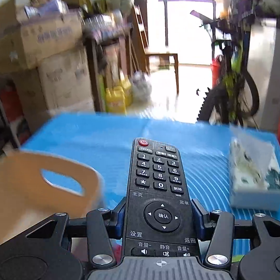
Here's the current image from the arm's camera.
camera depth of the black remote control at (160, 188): 4.9 inches
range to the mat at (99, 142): 19.1 inches
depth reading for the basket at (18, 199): 11.4 inches
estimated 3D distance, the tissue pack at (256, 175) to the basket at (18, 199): 15.9 inches
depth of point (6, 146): 39.2 inches
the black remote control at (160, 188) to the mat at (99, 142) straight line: 15.0 inches
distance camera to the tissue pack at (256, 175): 10.4 inches
